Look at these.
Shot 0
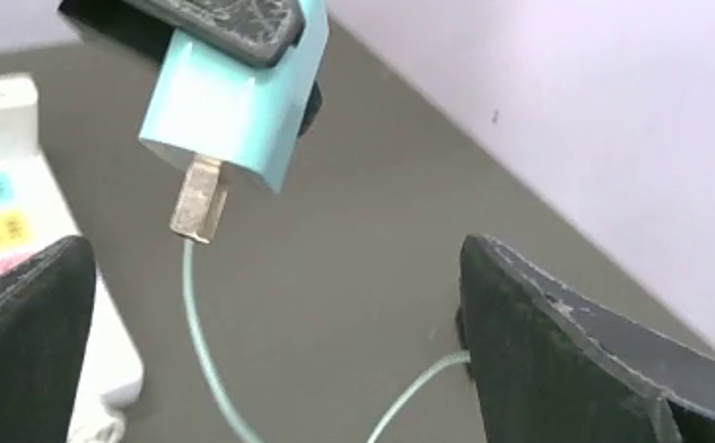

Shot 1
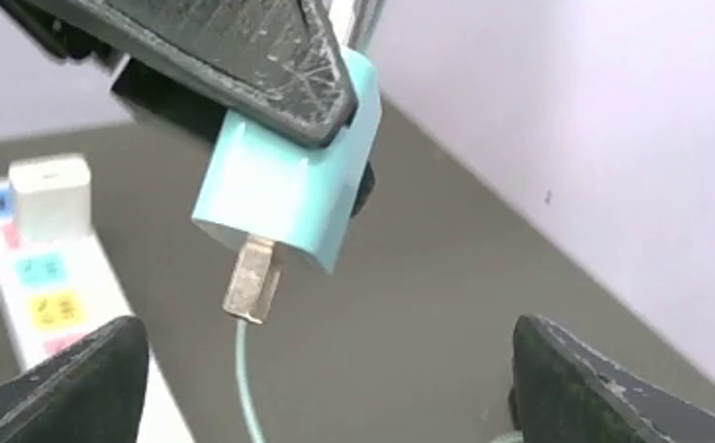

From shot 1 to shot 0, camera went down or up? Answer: down
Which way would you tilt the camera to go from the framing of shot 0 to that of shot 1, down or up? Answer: up
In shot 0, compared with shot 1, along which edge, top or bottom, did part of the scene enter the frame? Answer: bottom
